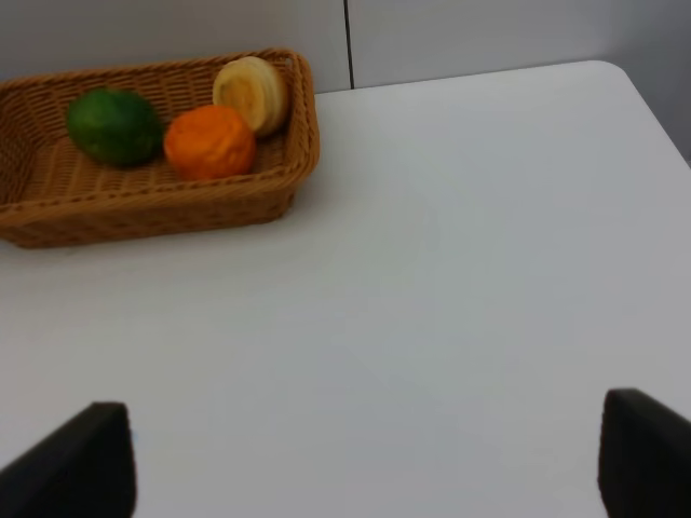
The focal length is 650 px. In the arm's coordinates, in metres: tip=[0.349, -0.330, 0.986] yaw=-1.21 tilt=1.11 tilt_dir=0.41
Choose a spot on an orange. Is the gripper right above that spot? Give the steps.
Orange: pixel (209, 145)
Where the gripper would land: below the picture
Offset right in the picture ≈ -0.133 m
Offset up in the picture ≈ 0.362 m
Picture right, in the arm's axes = (cos(yaw), sin(yaw)) = (cos(-1.21), sin(-1.21)) = (0.353, -0.936)
Picture up, in the arm's axes = (-sin(yaw), cos(yaw)) = (0.936, 0.353)
Move = offset right × picture right + offset up × picture up = -0.133 × (0.353, -0.936) + 0.362 × (0.936, 0.353) = (0.292, 0.252) m
Target = tip + move = (0.349, -0.330) + (0.292, 0.252) = (0.641, -0.078) m
Length of the move = √(0.292² + 0.252²) = 0.386 m
Lined up (within 0.02 m)? 0.386 ≥ 0.02, so no
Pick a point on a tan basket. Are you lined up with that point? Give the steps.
Tan basket: pixel (72, 200)
Where the gripper would land: below the picture
Offset right in the picture ≈ -0.224 m
Offset up in the picture ≈ 0.296 m
Picture right, in the arm's axes = (cos(yaw), sin(yaw)) = (cos(-1.21), sin(-1.21)) = (0.353, -0.936)
Picture up, in the arm's axes = (-sin(yaw), cos(yaw)) = (0.936, 0.353)
Move = offset right × picture right + offset up × picture up = -0.224 × (0.353, -0.936) + 0.296 × (0.936, 0.353) = (0.198, 0.314) m
Target = tip + move = (0.349, -0.330) + (0.198, 0.314) = (0.547, -0.016) m
Length of the move = √(0.198² + 0.314²) = 0.371 m
Lined up (within 0.02 m)? 0.371 ≥ 0.02, so no
